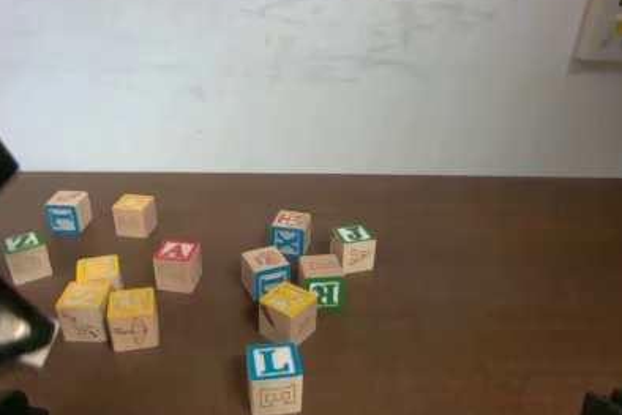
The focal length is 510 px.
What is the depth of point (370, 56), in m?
0.57
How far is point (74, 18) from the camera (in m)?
0.54
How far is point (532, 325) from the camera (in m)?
0.39
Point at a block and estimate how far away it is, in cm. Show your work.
Pixel: (275, 360)
Edge pixels: (273, 345), (278, 414)
Apparent span = √((278 - 273)² + (414 - 345)²) = 69 px
Actual span ≈ 4.1 cm
Distance from the camera = focal length · actual span / apparent span = 510 · 4.1 / 69 = 30.3 cm
